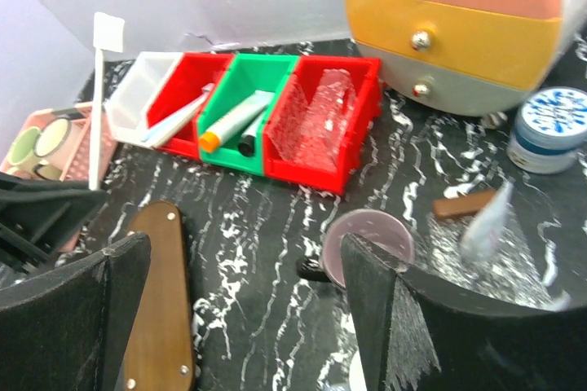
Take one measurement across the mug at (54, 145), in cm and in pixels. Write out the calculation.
Physical size ≈ 8.5 cm
Edge pixels: (47, 160), (68, 119)
Apparent size = √((68 - 47)² + (160 - 119)²) = 46 px
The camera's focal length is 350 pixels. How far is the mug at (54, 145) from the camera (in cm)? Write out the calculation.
Depth = focal length × physical size / apparent size = 350 × 8.5 / 46 = 64.7 cm
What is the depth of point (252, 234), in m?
0.506
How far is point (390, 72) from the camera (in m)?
0.461
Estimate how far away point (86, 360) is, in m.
0.093
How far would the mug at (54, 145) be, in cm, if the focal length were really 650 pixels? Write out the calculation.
Depth = focal length × physical size / apparent size = 650 × 8.5 / 46 = 120.1 cm
